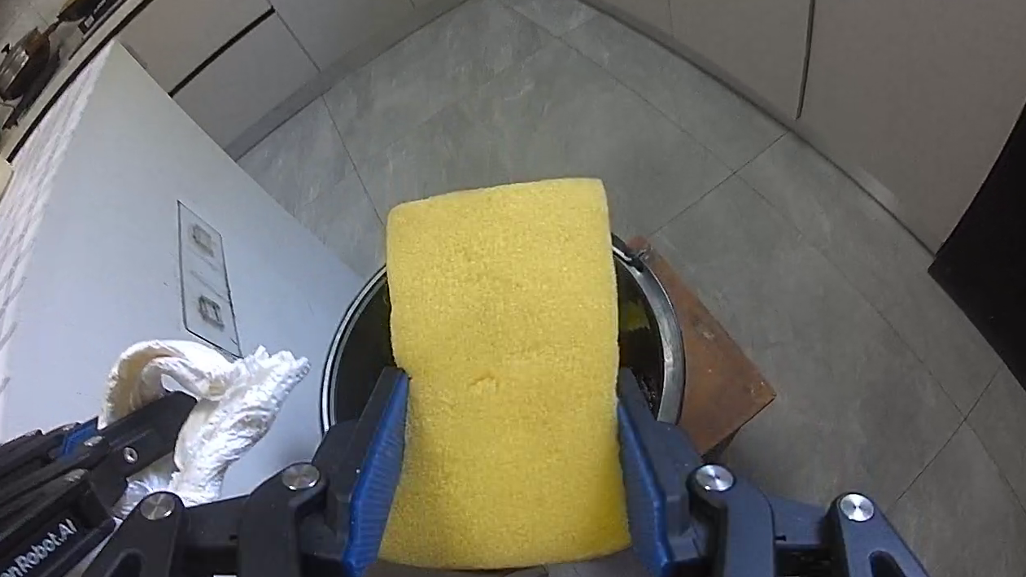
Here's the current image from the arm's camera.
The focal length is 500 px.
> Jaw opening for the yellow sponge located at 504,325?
Approximately 4.4 cm
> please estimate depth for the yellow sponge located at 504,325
Approximately 10.6 cm
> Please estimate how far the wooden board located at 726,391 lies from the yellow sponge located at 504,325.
Approximately 44.0 cm
